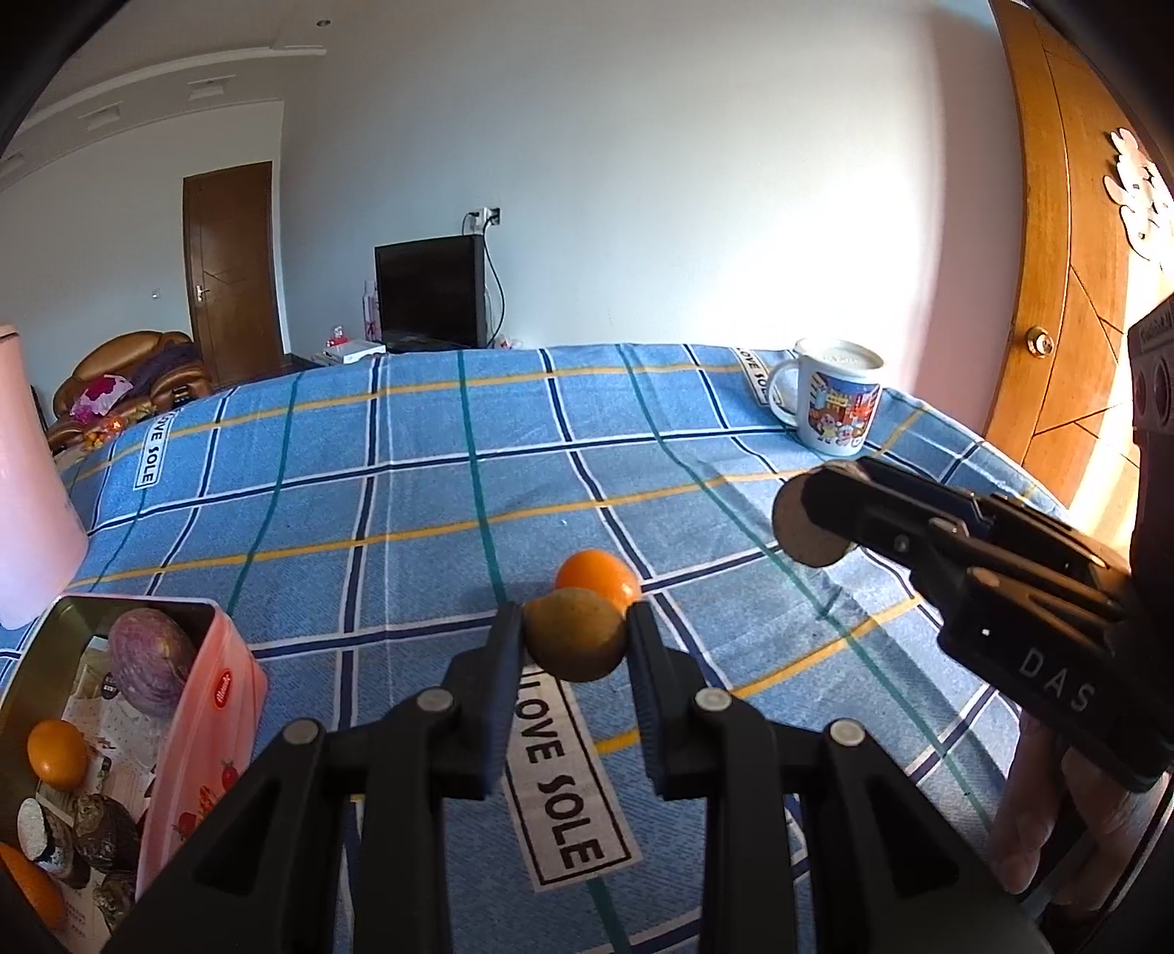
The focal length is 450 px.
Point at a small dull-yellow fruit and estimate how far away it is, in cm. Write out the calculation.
Pixel: (577, 637)
Edge pixels: (575, 588), (575, 682)
Apparent span = 682 - 588 = 94 px
Real span ~ 2.4 cm
Depth = focal length * real span / apparent span = 450 * 2.4 / 94 = 11.5 cm
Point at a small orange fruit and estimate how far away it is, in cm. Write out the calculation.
Pixel: (596, 571)
Edge pixels: (563, 563), (639, 593)
Apparent span = sqrt((639 - 563)**2 + (593 - 563)**2) = 82 px
Real span ~ 3.7 cm
Depth = focal length * real span / apparent span = 450 * 3.7 / 82 = 20.3 cm
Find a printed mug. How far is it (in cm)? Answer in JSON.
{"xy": [837, 395], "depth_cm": 34.8}
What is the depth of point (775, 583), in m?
0.228
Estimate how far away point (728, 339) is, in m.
1.156
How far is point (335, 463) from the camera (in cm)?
30.9
